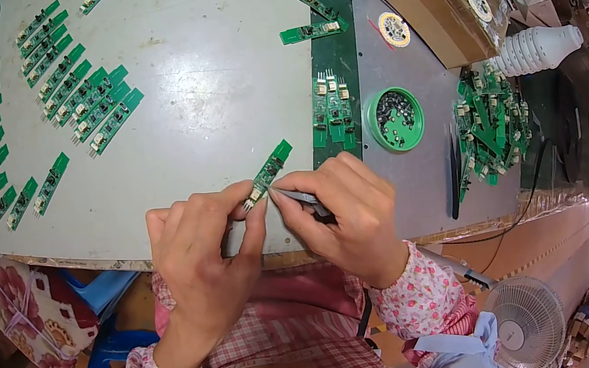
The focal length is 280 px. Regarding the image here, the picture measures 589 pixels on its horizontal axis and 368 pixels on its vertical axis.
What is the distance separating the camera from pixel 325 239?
0.213m

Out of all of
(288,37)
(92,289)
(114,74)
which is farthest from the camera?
(92,289)

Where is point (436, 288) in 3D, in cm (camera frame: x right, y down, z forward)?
(14.0, 10.3, 23.2)

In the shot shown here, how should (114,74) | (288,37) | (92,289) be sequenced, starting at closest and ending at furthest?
1. (114,74)
2. (288,37)
3. (92,289)

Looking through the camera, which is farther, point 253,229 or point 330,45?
point 330,45

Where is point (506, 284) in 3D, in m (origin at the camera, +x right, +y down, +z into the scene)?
(0.636, 0.301, 0.602)

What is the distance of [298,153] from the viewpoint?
23.8 centimetres

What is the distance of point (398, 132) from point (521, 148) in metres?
0.305

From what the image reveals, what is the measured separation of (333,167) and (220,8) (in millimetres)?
176

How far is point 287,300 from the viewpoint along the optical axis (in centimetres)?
38.3

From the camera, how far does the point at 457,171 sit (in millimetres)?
300

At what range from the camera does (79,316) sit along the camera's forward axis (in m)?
0.390

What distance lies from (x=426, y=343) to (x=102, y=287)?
70.5 centimetres

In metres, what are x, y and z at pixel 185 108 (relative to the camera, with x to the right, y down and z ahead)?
(-0.089, -0.062, 0.208)

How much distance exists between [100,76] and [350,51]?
0.240 meters

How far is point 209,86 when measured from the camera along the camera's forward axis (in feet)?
0.697

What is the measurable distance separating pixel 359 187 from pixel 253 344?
271 millimetres

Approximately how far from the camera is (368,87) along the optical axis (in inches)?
10.31

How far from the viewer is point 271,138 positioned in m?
0.231

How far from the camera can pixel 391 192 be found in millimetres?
209

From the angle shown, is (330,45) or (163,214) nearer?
(163,214)

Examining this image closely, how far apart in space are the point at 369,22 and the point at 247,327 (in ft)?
1.359

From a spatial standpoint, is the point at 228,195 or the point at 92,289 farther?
the point at 92,289
